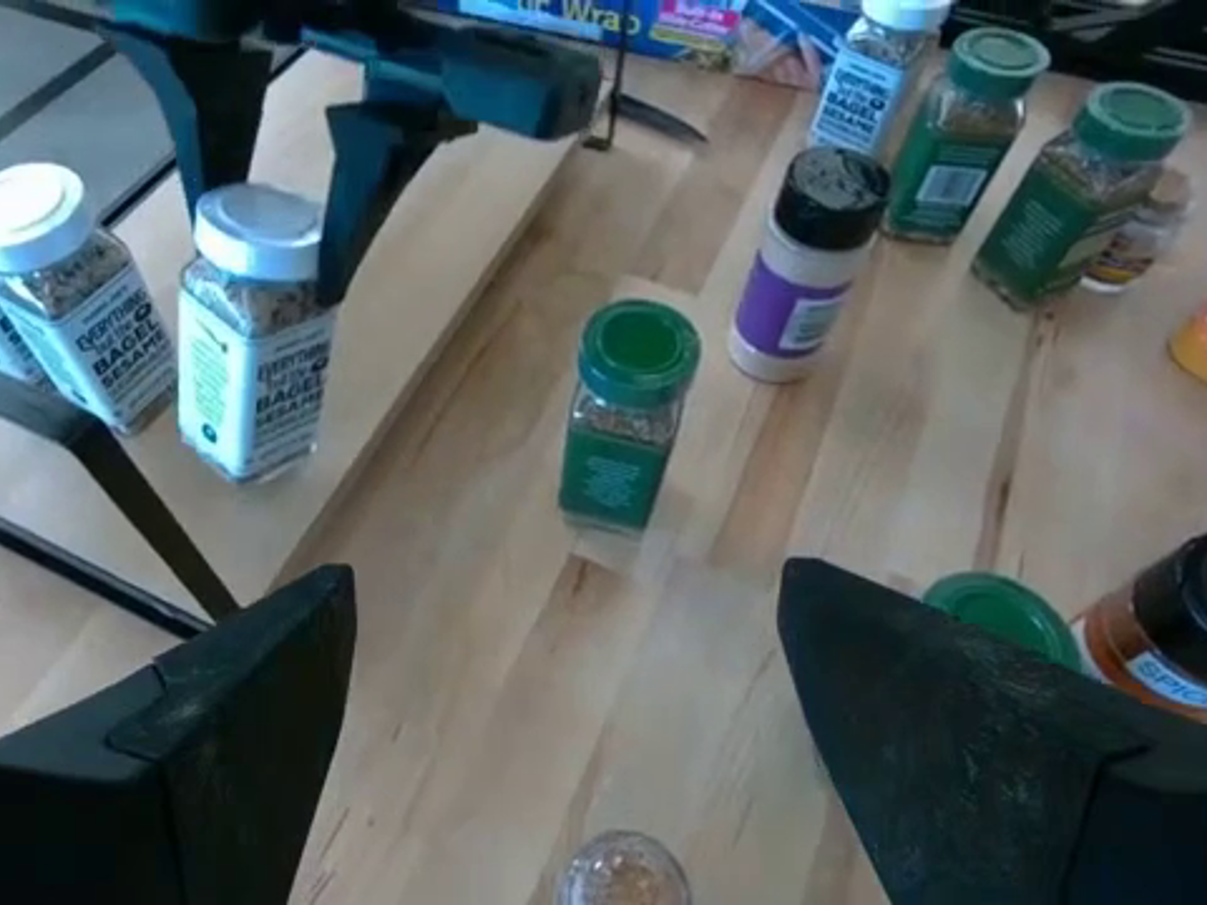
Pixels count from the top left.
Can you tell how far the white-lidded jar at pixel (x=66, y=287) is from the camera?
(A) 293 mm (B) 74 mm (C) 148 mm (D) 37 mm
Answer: A
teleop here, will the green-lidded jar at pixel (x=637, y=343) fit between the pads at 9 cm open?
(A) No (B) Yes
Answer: B
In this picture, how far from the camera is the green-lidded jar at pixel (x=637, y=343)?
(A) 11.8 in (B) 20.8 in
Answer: A
